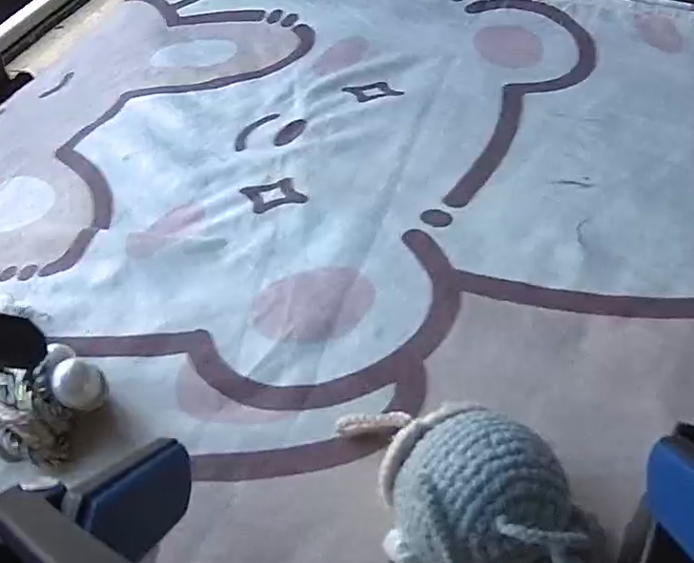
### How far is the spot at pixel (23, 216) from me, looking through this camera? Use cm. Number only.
37.0

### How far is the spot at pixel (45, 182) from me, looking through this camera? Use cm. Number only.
38.9

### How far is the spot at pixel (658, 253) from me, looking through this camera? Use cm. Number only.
28.1

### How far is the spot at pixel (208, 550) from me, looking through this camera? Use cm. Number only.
22.2

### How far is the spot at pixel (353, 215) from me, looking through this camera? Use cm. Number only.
32.3

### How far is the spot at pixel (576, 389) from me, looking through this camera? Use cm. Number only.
24.3

